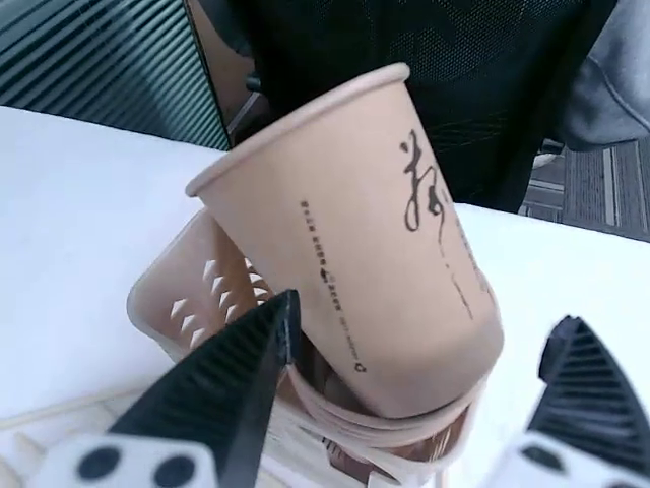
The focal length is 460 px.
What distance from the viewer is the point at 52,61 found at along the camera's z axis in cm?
76.2

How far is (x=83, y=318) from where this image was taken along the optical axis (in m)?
0.371

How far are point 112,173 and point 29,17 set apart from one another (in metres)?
0.438

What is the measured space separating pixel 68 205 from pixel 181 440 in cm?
44.1

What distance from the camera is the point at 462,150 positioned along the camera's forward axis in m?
0.661

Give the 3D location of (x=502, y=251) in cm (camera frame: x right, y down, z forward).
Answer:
(14.5, 0.6, 39.3)

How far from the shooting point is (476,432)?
30.7 centimetres

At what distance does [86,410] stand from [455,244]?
0.302m

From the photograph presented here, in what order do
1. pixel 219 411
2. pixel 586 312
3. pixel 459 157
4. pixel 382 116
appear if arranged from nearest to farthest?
pixel 219 411 < pixel 382 116 < pixel 586 312 < pixel 459 157

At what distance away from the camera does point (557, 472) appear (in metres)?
0.070

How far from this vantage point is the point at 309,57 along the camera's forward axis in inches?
23.23

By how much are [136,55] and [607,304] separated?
3.082 feet

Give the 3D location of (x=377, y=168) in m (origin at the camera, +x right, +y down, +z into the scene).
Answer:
(0.013, -0.022, 0.130)

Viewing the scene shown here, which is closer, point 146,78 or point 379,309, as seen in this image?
point 379,309

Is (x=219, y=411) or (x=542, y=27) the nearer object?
(x=219, y=411)

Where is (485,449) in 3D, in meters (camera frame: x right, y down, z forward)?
(0.100, 0.134, 0.300)

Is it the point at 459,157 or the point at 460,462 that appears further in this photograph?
the point at 459,157

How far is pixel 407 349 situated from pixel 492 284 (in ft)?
0.832

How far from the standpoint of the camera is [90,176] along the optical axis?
0.471 m

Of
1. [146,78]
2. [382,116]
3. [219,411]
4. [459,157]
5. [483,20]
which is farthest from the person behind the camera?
[146,78]

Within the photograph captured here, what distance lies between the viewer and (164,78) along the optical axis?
1.020 meters

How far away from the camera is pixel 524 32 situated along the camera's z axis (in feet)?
1.533

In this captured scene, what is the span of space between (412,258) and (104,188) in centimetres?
41.4
